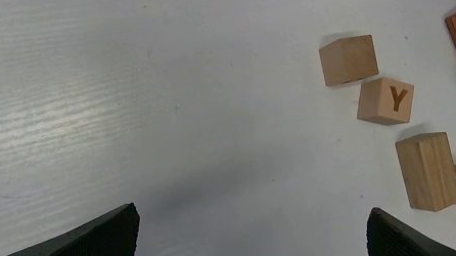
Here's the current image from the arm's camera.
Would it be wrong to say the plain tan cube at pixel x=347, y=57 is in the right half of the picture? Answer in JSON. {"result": "no"}
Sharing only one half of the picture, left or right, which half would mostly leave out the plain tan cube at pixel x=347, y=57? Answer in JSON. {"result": "left"}
